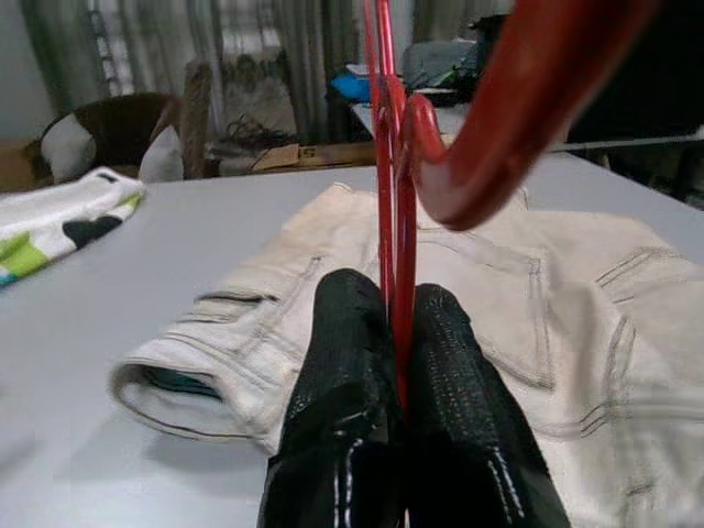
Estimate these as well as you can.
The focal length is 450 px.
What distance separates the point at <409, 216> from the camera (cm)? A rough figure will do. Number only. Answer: 8
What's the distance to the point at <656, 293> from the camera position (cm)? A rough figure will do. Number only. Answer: 32
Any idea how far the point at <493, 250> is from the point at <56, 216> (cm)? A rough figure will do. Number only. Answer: 51
